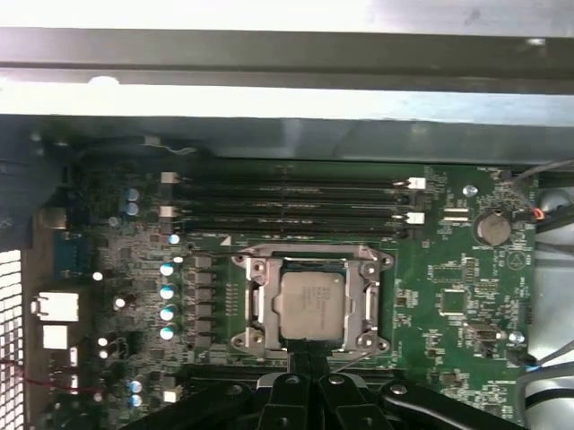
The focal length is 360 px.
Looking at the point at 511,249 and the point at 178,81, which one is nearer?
the point at 178,81

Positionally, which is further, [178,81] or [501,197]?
[501,197]

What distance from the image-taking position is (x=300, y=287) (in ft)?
0.737

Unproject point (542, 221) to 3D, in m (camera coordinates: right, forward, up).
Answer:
(0.172, 0.237, -0.002)

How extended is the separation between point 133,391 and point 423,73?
0.246m

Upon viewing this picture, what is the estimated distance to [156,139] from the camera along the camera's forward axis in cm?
18.7

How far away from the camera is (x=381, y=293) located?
0.233 metres

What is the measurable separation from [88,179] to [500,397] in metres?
0.311

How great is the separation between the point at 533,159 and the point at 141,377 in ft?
0.909

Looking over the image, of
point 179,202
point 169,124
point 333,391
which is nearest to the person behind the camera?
point 333,391

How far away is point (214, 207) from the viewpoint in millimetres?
230

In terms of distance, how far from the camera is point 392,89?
3.09 inches

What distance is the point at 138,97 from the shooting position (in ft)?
0.259

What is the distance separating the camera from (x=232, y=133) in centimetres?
17.7

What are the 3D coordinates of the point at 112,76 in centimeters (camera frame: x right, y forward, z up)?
(-3.9, 7.9, 3.2)

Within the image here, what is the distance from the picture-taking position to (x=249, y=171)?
0.755 ft

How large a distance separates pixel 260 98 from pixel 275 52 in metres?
0.010

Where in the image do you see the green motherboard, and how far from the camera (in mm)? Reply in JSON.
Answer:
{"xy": [457, 296], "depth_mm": 232}
